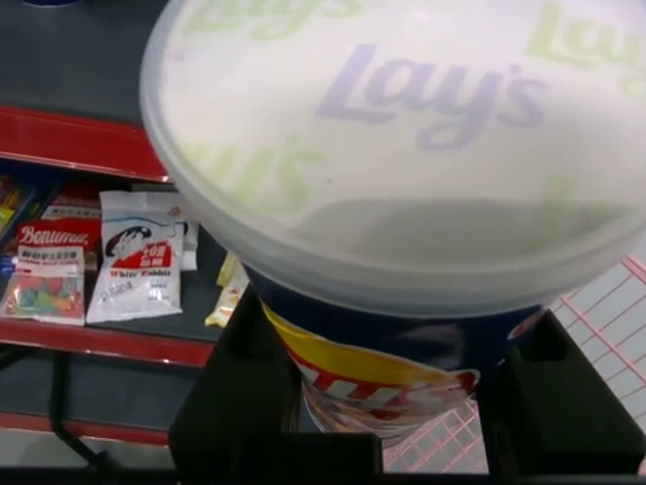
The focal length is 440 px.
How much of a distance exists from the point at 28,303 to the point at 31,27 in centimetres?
43.2

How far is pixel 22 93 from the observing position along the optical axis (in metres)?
0.349

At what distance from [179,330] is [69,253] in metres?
0.210

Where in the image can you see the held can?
(420, 148)

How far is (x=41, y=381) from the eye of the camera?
102.6cm

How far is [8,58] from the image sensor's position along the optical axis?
0.380 m

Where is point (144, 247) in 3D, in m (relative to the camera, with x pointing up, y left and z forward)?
(-0.008, 0.284, 0.718)

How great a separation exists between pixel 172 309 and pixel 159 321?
2.7cm

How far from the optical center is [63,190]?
0.820m

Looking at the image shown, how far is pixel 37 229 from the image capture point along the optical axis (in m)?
0.725

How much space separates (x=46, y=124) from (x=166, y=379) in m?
0.828

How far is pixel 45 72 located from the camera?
371 millimetres

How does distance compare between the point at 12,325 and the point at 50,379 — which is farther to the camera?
the point at 50,379

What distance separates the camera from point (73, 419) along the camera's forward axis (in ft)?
3.261

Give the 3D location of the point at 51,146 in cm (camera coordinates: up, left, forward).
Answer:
(7.5, 21.0, 35.1)

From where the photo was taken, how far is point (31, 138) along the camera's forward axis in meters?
0.349

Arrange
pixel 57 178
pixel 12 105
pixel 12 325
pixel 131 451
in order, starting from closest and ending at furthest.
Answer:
pixel 12 105
pixel 12 325
pixel 57 178
pixel 131 451

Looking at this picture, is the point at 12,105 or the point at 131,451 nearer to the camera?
the point at 12,105
